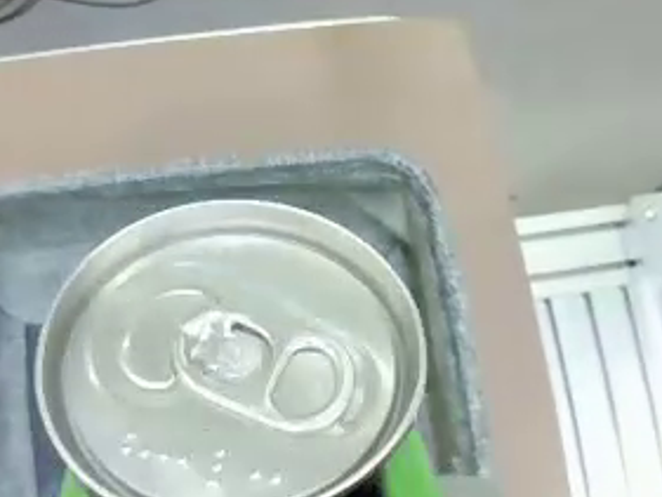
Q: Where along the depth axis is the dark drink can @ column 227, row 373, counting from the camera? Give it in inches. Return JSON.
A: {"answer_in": 4.3}
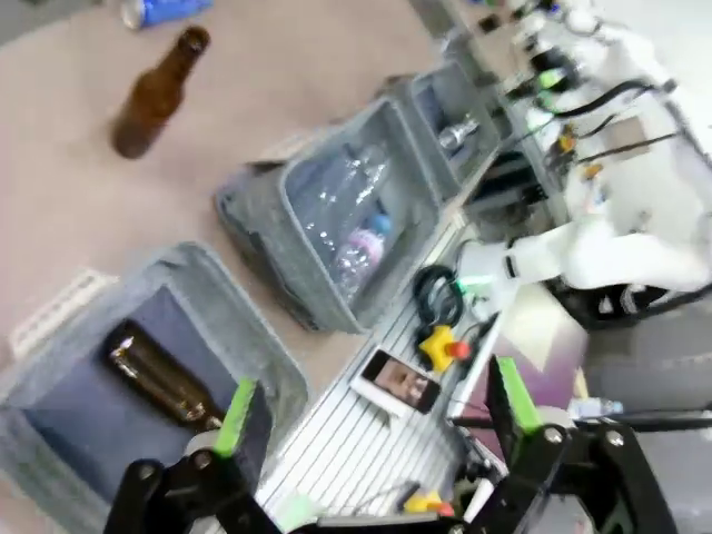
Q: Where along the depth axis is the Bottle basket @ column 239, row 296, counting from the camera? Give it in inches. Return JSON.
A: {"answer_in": 15.1}
